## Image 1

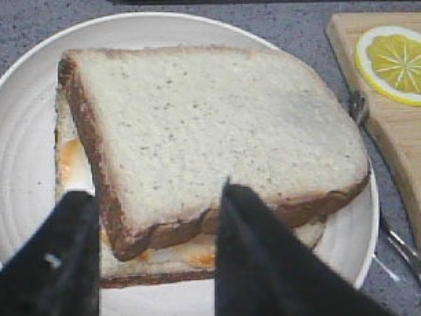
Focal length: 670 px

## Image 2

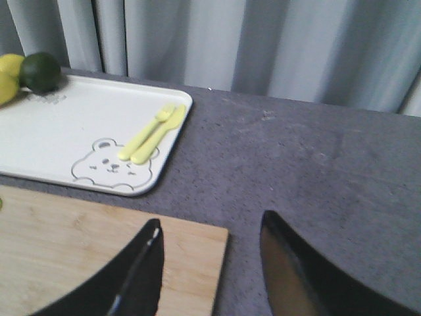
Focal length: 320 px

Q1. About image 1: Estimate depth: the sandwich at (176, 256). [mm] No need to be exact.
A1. 309 millimeters.

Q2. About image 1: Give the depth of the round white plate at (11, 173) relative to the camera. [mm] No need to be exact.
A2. 328 millimeters.

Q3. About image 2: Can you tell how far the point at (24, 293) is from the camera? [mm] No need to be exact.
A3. 313 millimeters.

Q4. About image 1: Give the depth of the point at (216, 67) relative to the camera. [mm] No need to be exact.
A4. 345 millimeters.

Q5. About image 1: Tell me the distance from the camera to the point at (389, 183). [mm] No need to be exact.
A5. 381 millimeters.

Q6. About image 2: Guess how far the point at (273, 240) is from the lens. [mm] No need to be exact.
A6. 96 millimeters.

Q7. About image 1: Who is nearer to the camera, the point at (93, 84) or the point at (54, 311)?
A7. The point at (54, 311).

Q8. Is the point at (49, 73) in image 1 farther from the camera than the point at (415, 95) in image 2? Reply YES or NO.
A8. NO.

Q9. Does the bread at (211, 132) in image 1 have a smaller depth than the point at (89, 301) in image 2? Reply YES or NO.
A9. NO.

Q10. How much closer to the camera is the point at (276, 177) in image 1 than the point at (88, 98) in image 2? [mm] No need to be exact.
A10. 288 millimeters.

